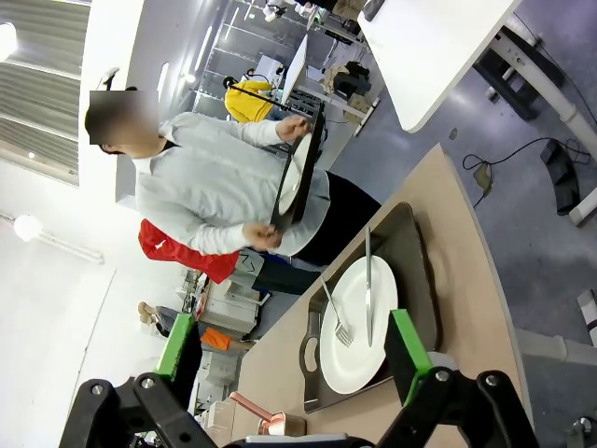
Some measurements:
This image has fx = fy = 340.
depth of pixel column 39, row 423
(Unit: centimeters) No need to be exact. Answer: ~298 cm
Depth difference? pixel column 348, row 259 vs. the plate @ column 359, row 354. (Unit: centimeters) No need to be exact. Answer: ~16 cm
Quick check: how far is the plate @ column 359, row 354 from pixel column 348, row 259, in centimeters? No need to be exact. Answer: ~22 cm
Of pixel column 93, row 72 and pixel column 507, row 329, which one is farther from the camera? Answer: Pixel column 93, row 72
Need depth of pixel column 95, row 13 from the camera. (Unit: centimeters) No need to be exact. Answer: ~258 cm
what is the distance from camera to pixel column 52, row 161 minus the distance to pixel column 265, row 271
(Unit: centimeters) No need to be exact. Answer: ~160 cm
